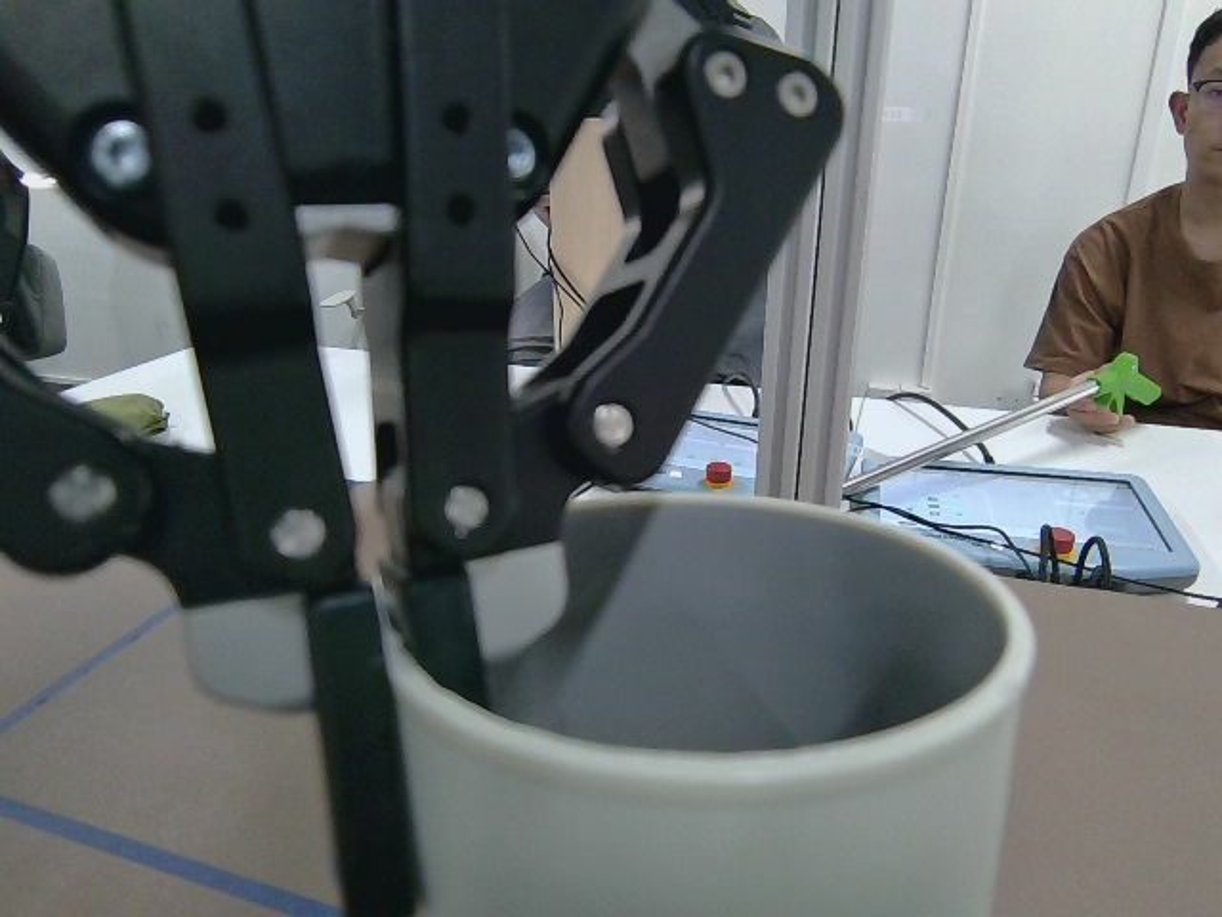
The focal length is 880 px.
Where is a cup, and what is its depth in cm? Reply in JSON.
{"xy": [760, 717], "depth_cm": 15.0}
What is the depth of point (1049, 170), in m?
2.206
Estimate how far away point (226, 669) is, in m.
0.096
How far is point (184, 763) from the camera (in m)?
0.471
